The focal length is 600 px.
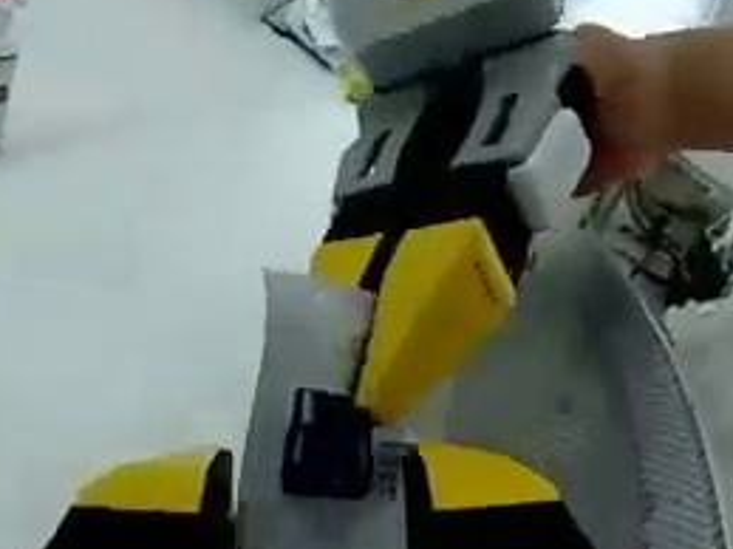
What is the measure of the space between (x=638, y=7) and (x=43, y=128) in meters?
2.436

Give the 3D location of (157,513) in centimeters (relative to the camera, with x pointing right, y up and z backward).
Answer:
(-3.3, -4.1, -9.0)

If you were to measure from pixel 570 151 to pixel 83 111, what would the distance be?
1.581 ft

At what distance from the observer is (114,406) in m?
0.284

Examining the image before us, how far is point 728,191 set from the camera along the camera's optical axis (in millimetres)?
2165

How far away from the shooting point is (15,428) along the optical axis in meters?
0.241

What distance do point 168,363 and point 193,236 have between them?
135mm

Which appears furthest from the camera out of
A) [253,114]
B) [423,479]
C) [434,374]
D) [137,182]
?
[253,114]

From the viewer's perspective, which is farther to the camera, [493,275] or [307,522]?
[493,275]

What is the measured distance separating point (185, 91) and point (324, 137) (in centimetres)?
17.7

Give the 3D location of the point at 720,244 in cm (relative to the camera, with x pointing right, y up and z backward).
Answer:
(117.0, 5.2, -173.3)

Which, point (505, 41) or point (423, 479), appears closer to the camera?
point (423, 479)

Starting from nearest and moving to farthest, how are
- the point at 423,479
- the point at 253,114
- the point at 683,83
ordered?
1. the point at 423,479
2. the point at 683,83
3. the point at 253,114

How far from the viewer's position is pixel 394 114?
0.659ft

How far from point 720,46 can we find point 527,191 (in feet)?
0.586

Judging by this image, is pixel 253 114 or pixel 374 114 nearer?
pixel 374 114

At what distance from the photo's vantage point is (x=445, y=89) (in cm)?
19.8

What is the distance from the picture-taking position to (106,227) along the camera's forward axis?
15.31 inches

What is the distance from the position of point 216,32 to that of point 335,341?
2.952ft

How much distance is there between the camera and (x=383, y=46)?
7.75 inches

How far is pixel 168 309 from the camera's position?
359mm

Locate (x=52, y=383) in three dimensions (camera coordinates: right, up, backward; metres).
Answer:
(-0.157, -0.061, -0.273)

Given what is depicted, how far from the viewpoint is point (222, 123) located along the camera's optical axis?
62.0 cm
